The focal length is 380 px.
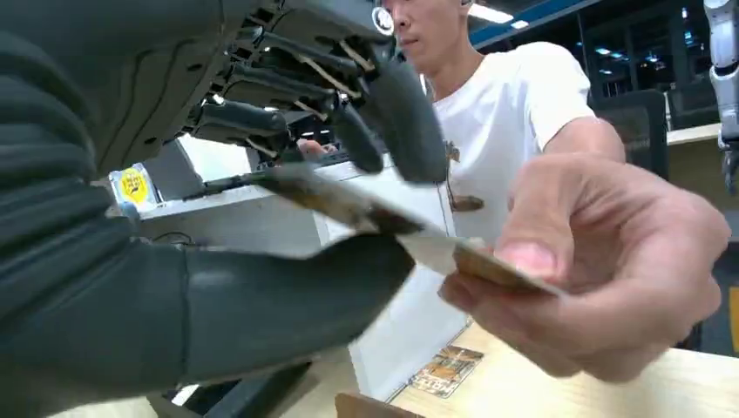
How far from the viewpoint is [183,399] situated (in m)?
0.409

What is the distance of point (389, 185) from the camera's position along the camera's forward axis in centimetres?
41.8
